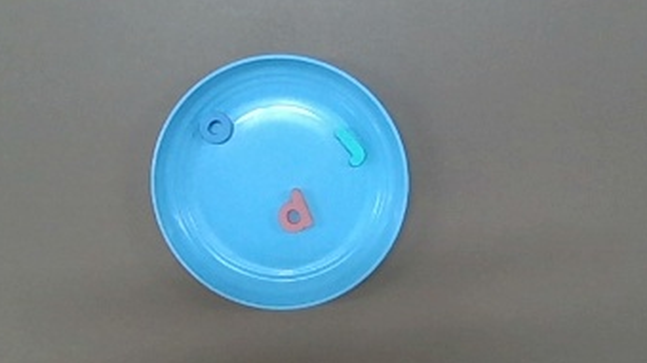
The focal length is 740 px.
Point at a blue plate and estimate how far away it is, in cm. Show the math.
Pixel: (280, 171)
Edges: (153, 182), (408, 182)
Apparent span = 408 − 153 = 255 px
True span ≈ 19.7 cm
Distance from the camera = focal length × true span ÷ apparent span = 740 × 19.7 ÷ 255 = 57.2 cm
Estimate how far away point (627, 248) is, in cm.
59.6
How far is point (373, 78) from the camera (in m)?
0.579
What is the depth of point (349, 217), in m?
0.586
